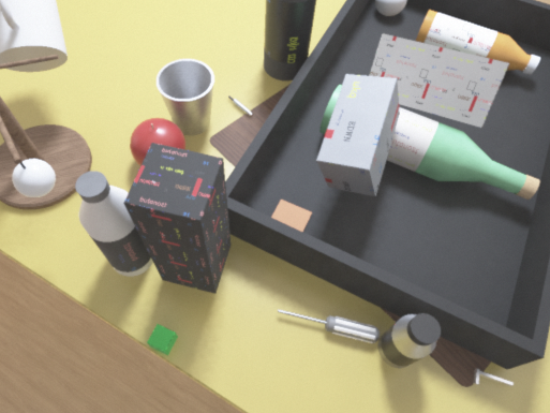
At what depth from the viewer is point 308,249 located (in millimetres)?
527

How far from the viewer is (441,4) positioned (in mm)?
829

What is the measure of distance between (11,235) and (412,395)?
1.808ft

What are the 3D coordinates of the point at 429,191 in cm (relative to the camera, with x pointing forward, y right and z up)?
(65.2, 22.5, 2.2)

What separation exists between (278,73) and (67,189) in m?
0.38

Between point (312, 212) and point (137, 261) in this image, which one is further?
point (312, 212)

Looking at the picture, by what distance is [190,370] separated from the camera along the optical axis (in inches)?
20.33

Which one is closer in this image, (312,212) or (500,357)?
(500,357)

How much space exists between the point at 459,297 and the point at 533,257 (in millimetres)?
105

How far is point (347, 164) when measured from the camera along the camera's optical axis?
0.51m

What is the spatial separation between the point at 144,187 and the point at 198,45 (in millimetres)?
470

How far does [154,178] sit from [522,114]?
2.049 feet

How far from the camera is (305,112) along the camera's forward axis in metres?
0.71

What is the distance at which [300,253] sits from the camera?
21.54 inches

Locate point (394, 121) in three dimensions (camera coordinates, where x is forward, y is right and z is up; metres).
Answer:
(0.574, 0.153, 0.110)

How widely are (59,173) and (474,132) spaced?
0.64 meters

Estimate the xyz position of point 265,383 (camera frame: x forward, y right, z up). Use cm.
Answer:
(51.5, -1.2, -20.6)

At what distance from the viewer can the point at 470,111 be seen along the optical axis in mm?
598

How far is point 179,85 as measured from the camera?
66.5 centimetres

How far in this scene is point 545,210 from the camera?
60.4 centimetres
